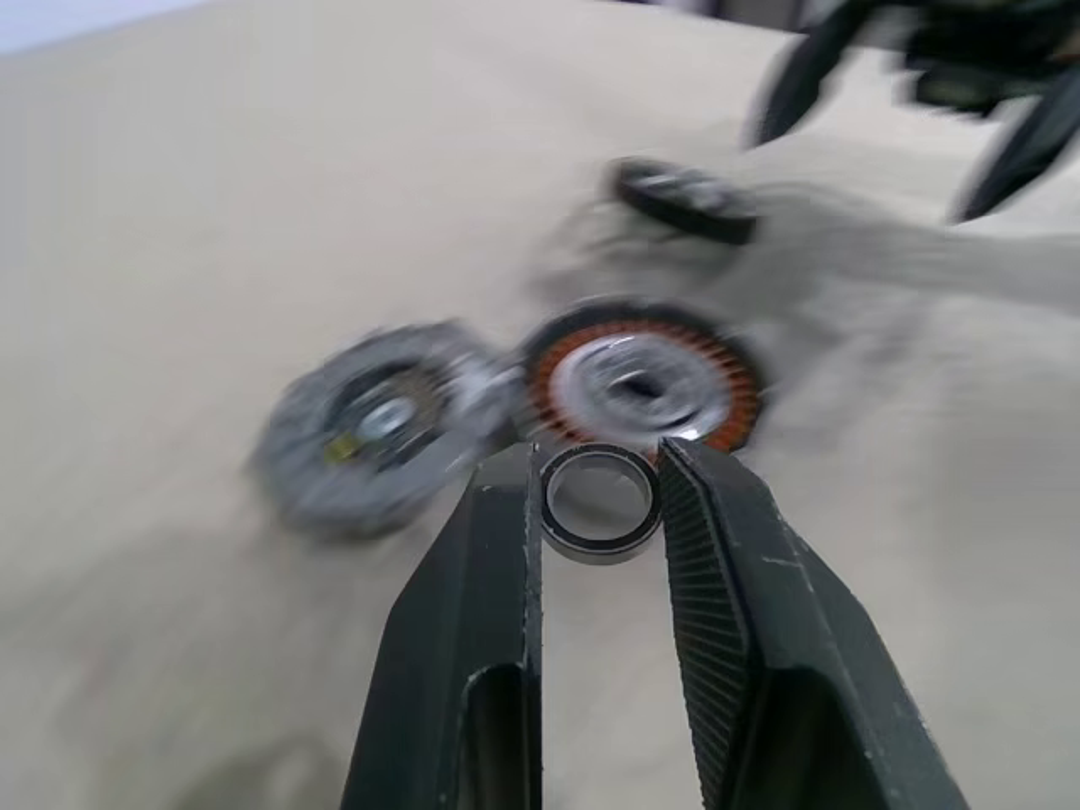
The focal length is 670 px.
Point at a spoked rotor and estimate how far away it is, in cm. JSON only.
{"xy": [682, 196], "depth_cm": 32.0}
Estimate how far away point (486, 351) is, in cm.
24.5
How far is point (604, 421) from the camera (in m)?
0.223
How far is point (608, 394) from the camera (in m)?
0.233
